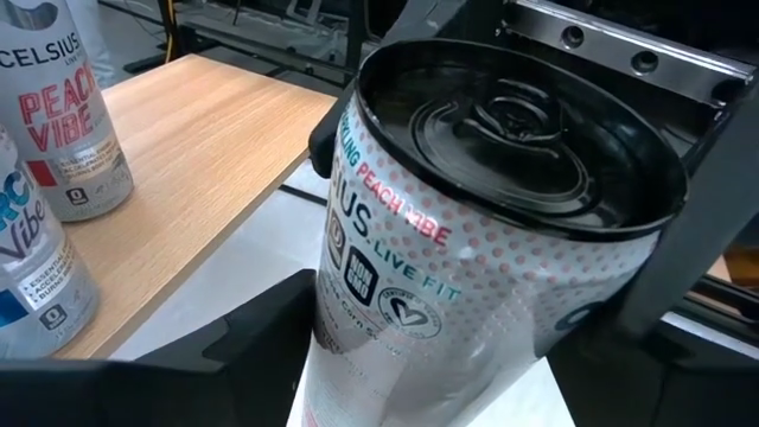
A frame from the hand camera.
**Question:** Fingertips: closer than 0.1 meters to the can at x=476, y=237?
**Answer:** Yes

